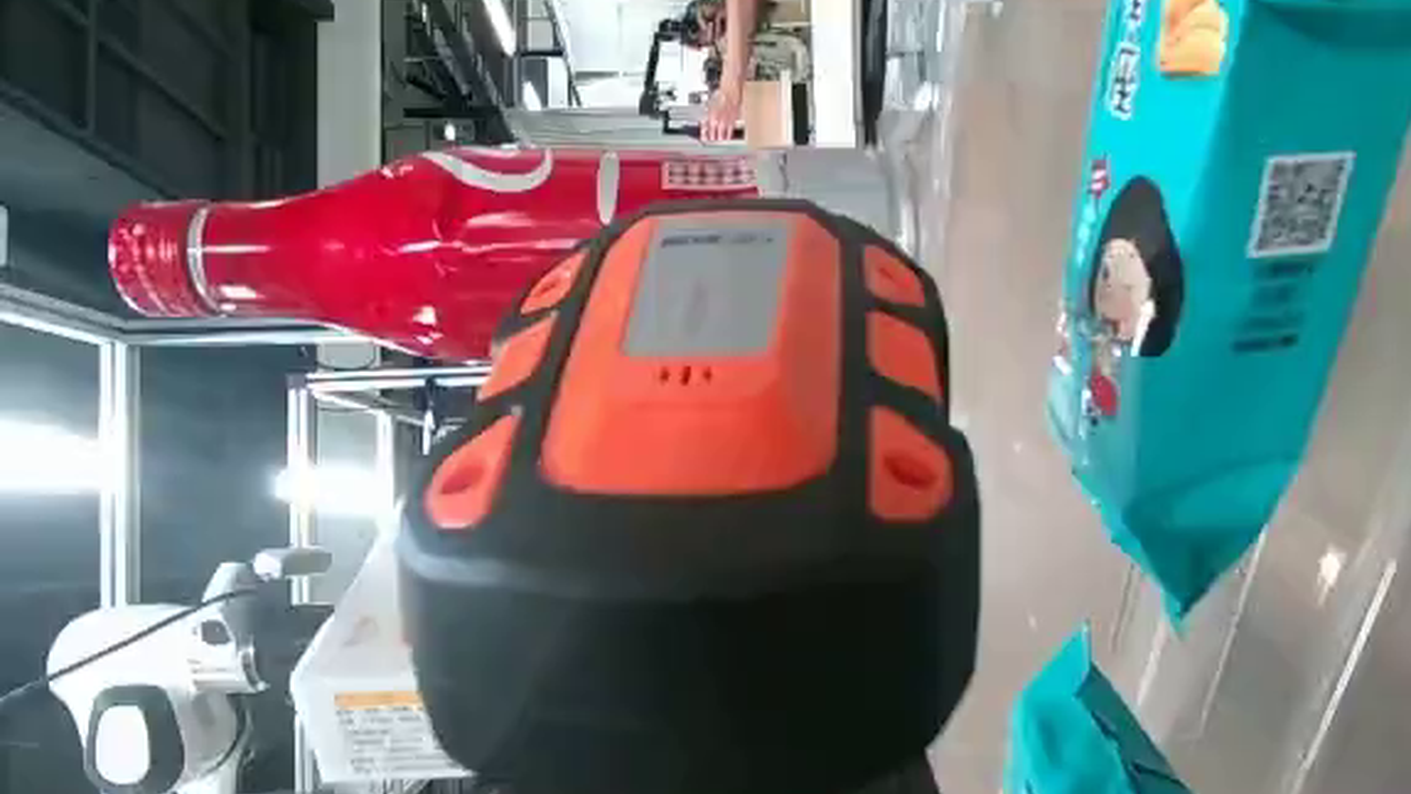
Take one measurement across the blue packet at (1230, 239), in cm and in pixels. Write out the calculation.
Actual size ≈ 4.8 cm
Edges: (1082, 190), (1358, 281)
Size in the image = √((1358 - 1082)² + (281 - 190)²) = 291 px
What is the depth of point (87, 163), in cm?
390.1
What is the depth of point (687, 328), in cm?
9.8
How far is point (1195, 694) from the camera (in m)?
0.393
